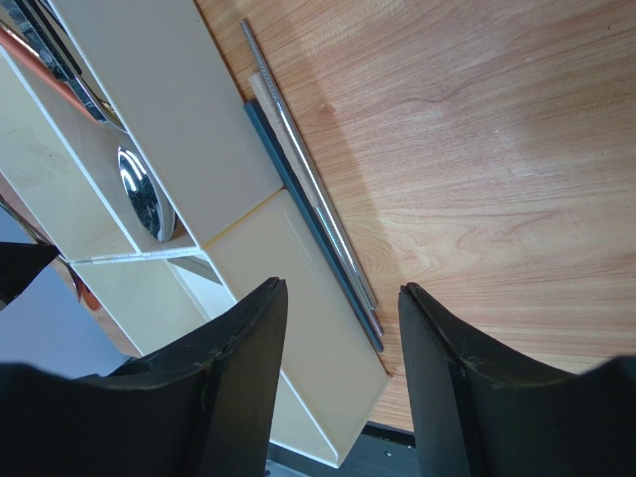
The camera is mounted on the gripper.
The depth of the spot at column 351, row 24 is 18 centimetres.
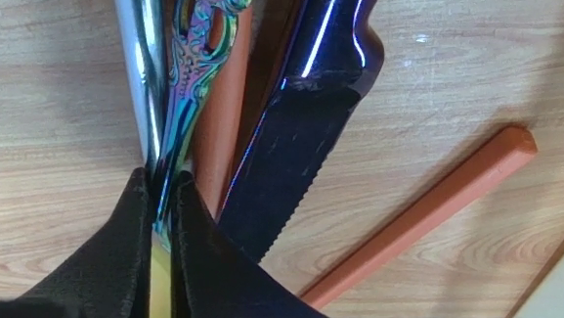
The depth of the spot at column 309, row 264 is 20 centimetres.
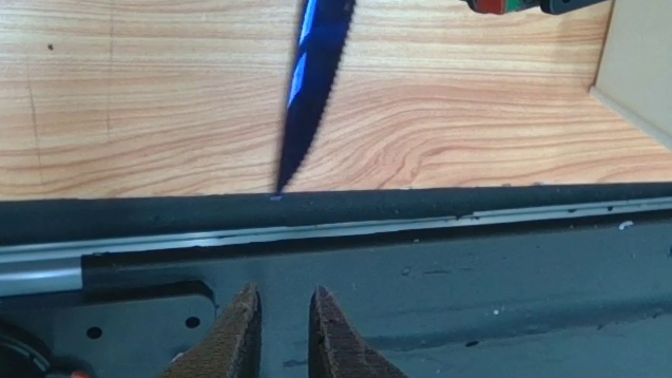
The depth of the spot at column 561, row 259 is 35 centimetres.
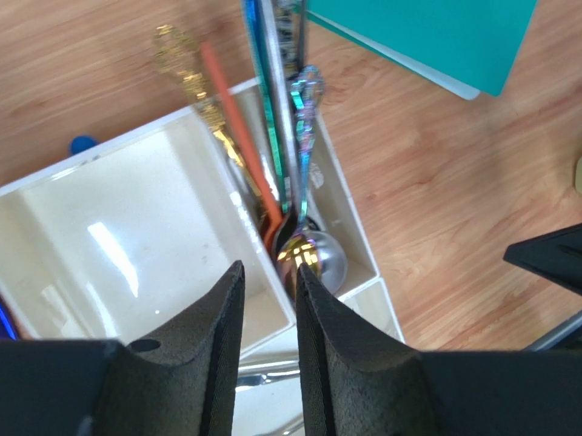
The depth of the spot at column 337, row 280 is 29 centimetres.
